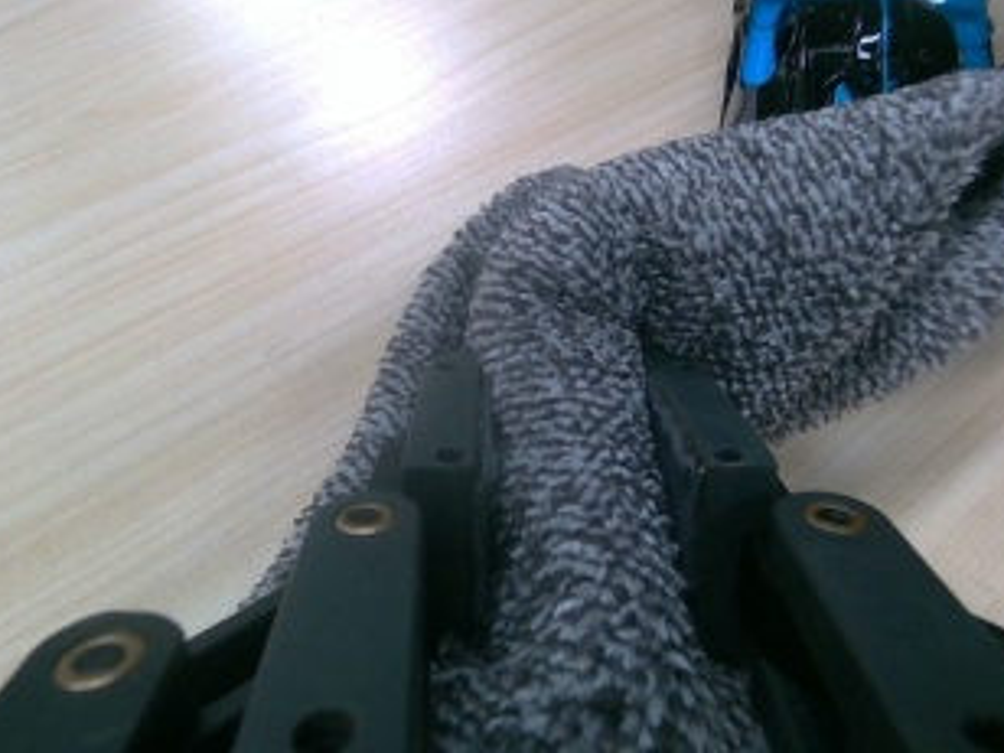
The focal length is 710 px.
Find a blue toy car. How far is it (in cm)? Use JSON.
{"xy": [849, 34], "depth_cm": 17.4}
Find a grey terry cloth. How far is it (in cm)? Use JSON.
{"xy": [806, 249], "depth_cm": 9.6}
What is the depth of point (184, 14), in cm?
25.1
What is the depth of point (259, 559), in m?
0.142
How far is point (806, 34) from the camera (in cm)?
18.0
